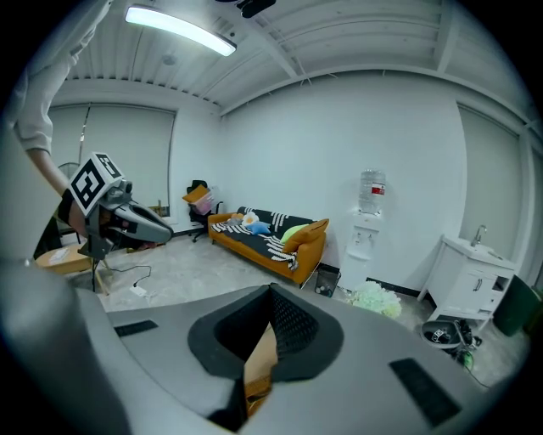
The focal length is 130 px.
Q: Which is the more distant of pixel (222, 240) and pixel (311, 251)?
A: Pixel (222, 240)
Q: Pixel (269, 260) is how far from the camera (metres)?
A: 1.29 metres
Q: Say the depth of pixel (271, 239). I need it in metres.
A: 1.59 metres
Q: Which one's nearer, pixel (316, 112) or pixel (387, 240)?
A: Pixel (387, 240)
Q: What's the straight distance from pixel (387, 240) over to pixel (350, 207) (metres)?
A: 0.58 metres
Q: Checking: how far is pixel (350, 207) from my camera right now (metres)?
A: 1.38 metres
